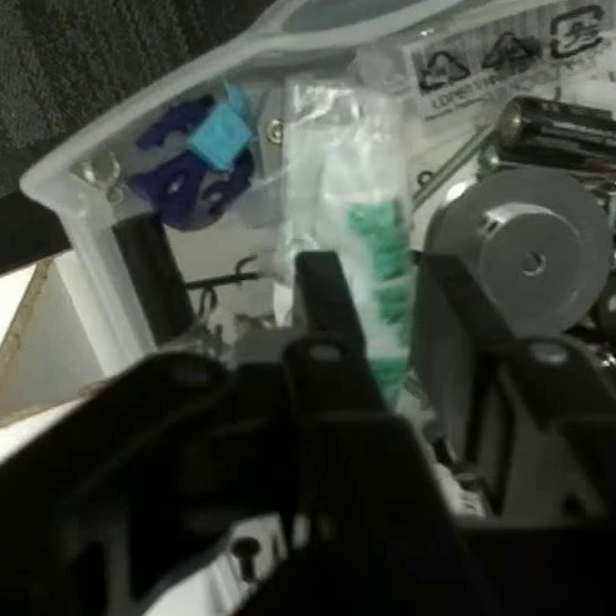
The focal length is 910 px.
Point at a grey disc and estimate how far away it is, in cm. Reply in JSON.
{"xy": [525, 232], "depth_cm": 21.7}
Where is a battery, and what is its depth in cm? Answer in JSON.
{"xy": [564, 136], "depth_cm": 21.5}
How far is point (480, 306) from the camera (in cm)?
14.6
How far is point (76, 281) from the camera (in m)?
0.647
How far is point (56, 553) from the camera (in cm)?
9.0
